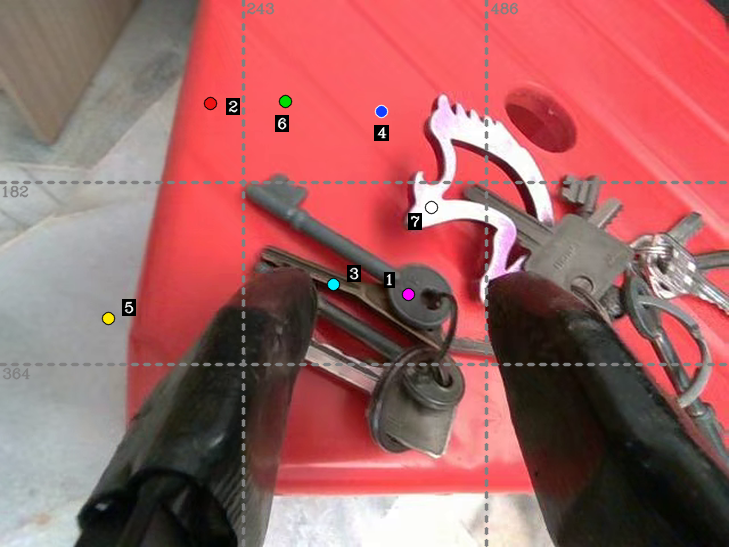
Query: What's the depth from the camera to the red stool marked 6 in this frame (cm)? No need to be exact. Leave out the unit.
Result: 14
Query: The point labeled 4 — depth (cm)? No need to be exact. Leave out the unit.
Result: 16
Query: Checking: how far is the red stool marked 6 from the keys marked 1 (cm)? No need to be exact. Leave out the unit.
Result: 7
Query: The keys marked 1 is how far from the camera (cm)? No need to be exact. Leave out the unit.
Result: 12
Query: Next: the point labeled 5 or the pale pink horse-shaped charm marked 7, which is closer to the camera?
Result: pale pink horse-shaped charm marked 7
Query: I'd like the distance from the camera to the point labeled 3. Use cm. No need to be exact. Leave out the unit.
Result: 12
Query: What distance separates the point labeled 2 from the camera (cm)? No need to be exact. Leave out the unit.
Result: 14
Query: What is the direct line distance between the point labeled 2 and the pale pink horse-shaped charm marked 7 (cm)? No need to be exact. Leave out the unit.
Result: 7
